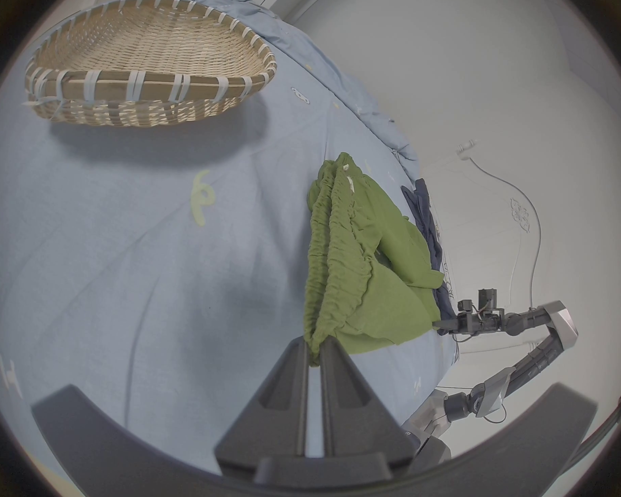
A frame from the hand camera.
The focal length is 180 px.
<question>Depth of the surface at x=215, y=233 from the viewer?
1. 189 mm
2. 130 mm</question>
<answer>2</answer>
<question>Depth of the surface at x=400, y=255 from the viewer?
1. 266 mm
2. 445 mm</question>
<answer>1</answer>
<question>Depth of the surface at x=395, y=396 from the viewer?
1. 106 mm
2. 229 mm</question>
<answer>2</answer>
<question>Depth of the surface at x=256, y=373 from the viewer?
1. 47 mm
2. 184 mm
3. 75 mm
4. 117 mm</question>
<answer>4</answer>
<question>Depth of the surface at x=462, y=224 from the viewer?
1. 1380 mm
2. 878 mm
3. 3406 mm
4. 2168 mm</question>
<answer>2</answer>
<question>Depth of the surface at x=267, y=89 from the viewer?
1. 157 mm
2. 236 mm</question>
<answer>2</answer>
